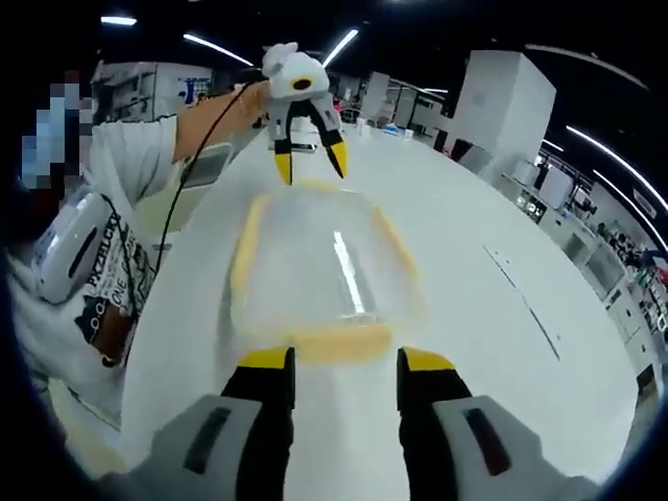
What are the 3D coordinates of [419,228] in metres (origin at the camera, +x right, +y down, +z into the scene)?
(0.138, -0.050, 0.392)

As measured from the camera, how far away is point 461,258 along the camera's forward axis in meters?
0.34

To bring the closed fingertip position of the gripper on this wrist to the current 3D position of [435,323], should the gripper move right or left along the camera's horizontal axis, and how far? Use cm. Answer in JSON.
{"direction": "right", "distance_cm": 9.4}

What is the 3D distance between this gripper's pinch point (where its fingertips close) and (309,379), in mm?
73

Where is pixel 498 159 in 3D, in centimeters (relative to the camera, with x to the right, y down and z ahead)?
(194.6, -121.3, 209.3)

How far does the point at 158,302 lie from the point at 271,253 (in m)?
0.16

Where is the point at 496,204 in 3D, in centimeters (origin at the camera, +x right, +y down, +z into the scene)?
(58.9, -19.7, 69.3)

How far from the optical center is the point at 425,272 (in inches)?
11.69

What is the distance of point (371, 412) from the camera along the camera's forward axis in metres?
0.15

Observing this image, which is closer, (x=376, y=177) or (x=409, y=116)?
(x=376, y=177)

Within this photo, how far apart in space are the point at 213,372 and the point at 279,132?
0.29 meters

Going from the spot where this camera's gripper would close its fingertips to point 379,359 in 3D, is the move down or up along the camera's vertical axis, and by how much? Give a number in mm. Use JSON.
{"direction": "down", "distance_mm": 43}

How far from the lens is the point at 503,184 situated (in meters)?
2.29

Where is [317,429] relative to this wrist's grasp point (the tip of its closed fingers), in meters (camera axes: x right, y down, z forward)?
(-0.032, 0.080, 0.002)

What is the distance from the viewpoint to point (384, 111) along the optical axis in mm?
4763

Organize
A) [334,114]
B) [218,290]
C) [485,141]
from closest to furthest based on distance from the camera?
[218,290]
[334,114]
[485,141]

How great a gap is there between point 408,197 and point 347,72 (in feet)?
18.43

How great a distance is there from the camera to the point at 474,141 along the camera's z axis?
233.9cm

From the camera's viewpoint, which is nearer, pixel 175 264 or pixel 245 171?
pixel 175 264

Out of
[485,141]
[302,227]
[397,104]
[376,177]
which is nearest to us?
[302,227]

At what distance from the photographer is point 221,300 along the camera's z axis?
0.20 meters

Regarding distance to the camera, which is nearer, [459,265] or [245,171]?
[459,265]

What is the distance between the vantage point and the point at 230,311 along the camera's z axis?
194 millimetres

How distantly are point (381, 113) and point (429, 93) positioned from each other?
55.43 inches

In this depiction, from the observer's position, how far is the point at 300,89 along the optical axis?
213mm

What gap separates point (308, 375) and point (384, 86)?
6.08 metres

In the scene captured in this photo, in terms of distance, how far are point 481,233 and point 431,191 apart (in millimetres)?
199
